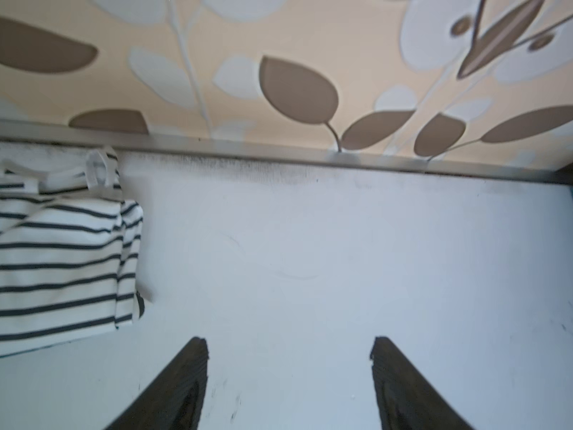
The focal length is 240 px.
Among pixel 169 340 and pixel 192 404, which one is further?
pixel 169 340

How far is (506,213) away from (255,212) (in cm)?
39.9

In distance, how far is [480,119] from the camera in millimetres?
315

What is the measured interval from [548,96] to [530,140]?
0.099 metres

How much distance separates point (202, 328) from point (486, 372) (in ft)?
1.167

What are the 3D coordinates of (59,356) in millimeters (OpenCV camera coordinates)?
(-223, 130, 240)

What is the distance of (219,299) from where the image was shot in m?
0.276

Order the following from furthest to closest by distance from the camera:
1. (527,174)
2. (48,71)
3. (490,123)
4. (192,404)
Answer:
(527,174) → (490,123) → (48,71) → (192,404)

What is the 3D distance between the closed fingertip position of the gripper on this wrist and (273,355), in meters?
0.199

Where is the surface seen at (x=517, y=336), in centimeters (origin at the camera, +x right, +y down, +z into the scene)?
(31.5, 15.4, 32.1)

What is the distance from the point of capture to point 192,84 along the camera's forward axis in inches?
10.33

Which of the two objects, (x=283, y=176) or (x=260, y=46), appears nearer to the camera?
(x=260, y=46)

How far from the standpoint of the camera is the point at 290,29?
209 mm

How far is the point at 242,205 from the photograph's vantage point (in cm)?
31.2

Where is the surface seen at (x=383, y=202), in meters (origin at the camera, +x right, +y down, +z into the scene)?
(0.140, -0.016, 0.346)

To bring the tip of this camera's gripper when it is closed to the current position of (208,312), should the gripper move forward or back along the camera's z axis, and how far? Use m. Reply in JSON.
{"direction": "forward", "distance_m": 0.176}

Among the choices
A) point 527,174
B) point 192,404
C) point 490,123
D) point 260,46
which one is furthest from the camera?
point 527,174

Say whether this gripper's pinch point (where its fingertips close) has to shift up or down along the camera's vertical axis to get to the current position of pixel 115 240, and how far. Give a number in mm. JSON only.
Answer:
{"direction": "up", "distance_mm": 26}

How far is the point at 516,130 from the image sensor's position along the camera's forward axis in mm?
336

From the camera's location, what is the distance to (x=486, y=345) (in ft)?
1.019

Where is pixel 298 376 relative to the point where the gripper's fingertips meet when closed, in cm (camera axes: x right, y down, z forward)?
(1.3, 11.7, 17.2)

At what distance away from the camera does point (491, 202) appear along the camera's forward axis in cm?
37.9

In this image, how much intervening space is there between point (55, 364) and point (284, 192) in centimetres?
29.1

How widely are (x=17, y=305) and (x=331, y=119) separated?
0.364m

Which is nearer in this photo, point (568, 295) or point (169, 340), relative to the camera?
point (169, 340)

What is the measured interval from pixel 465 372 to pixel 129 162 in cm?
48.7

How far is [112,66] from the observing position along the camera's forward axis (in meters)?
0.244
